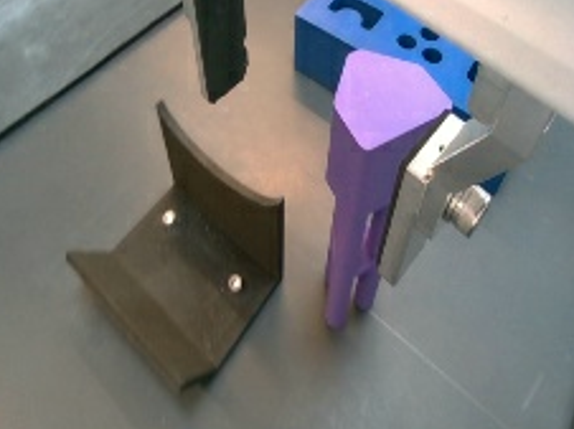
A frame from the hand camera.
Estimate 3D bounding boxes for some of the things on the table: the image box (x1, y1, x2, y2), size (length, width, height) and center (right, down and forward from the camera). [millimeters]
1. purple plastic block: [325, 51, 452, 327], [52, 48, 150], [45, 6, 252] mm
2. black plastic bracket: [66, 104, 284, 391], [118, 104, 64], [-81, 27, 288] mm

